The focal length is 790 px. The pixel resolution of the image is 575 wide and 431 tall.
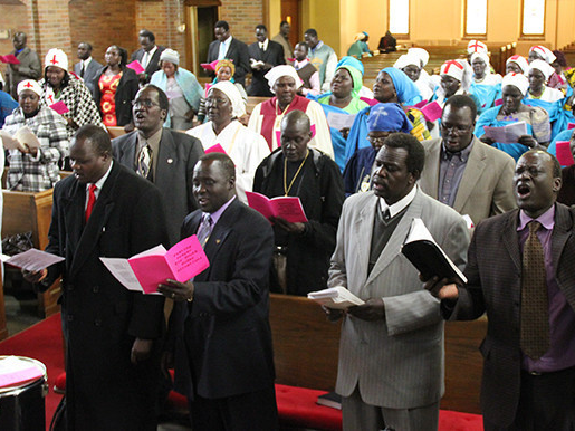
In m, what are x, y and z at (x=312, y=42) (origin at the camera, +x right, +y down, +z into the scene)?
(0.41, -2.84, 12.94)

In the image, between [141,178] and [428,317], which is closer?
[428,317]

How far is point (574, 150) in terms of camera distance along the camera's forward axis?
413 cm

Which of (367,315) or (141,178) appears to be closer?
(367,315)

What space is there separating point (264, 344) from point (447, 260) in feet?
3.92

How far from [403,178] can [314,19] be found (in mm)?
19476

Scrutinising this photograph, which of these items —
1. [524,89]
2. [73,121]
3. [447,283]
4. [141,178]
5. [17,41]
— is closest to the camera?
[447,283]

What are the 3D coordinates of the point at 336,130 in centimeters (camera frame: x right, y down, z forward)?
(44, -76, 698)

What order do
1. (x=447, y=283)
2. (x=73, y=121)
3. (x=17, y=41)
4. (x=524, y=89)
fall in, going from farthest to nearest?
(x=17, y=41) → (x=73, y=121) → (x=524, y=89) → (x=447, y=283)

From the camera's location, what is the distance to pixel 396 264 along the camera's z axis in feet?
10.3

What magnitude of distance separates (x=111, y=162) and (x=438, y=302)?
1.72m

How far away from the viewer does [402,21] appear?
25.5 m

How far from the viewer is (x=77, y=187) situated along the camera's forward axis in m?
3.83

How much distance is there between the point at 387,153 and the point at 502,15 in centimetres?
2280

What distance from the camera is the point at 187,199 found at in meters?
5.14

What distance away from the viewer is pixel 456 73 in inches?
356

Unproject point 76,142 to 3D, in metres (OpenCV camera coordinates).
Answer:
(-0.98, -0.34, 3.69)

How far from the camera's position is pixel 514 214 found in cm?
294

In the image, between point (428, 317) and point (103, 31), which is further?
point (103, 31)

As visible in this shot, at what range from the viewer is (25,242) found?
662cm

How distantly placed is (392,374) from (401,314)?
0.27 m

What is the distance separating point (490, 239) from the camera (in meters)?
2.93

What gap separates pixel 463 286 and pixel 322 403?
1.66 meters
